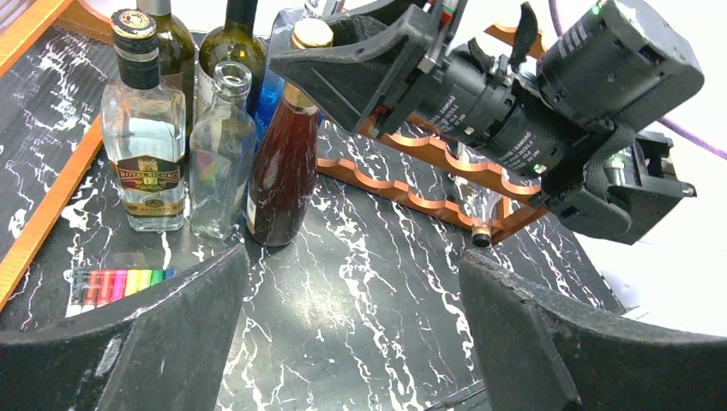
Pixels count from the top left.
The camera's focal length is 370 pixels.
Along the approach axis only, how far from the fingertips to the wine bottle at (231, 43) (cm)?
28.8 centimetres
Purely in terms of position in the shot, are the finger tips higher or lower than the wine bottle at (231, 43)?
lower
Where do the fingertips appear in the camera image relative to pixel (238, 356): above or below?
above
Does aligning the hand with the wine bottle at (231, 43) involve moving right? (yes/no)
no
